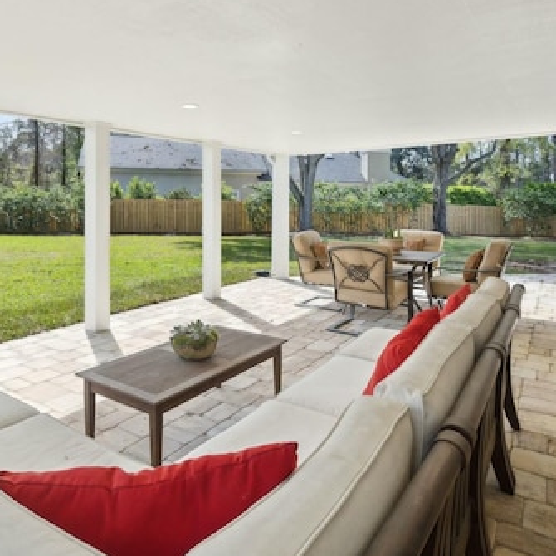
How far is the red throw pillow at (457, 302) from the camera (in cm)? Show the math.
Endpoints: (440, 314), (472, 285)
Actual span ≈ 24.9 cm
Apparent span = sqrt((472 - 440)^2 + (314 - 285)^2) = 43 px
Focal length ≈ 470 px
Distance = focal length * actual span / apparent span = 470 * 24.9 / 43 = 272.2 cm
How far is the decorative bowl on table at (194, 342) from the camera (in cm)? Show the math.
Endpoints: (169, 340), (219, 340)
Actual span ≈ 29.6 cm
Apparent span = 219 - 169 = 50 px
Distance = focal length * actual span / apparent span = 470 * 29.6 / 50 = 278.2 cm
